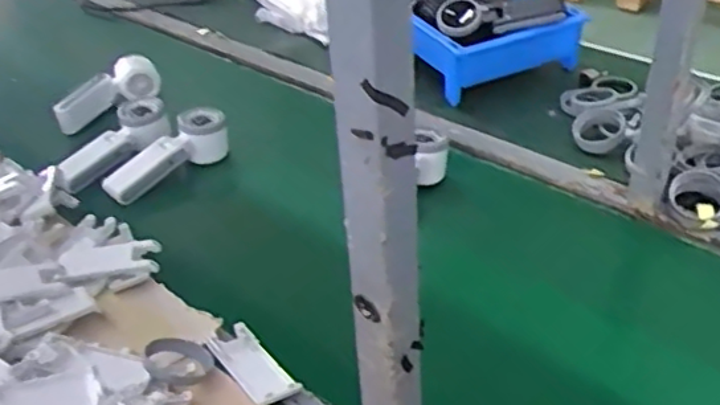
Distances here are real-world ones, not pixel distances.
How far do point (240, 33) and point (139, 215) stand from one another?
1.747 feet

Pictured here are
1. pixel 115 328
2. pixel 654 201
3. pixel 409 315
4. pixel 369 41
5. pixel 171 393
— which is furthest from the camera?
pixel 654 201

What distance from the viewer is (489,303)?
903 mm

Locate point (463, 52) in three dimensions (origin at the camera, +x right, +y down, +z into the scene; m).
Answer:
(0.137, -0.197, 1.002)

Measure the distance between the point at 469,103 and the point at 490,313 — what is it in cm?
29.9

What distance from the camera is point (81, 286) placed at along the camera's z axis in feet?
2.42

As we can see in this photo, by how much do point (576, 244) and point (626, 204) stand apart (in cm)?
7.0

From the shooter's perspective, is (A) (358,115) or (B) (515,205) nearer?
(A) (358,115)

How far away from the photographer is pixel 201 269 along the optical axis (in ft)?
3.81

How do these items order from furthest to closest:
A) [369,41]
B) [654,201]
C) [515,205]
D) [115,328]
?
[515,205], [654,201], [115,328], [369,41]

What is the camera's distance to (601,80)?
1.03 m

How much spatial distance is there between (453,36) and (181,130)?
373 millimetres

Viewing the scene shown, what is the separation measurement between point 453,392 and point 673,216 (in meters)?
0.33

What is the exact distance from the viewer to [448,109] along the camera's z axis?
1036mm

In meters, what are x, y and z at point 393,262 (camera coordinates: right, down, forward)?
(0.019, 0.034, 0.428)

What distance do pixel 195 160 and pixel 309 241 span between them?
1.088ft

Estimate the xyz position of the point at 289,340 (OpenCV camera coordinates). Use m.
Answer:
(-0.129, 0.252, 1.391)

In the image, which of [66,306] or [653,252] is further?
[653,252]

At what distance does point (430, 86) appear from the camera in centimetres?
108.9

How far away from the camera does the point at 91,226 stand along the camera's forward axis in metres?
0.84

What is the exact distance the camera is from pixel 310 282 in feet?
4.35

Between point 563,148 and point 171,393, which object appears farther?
point 563,148

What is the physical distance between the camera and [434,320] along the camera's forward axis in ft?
3.05
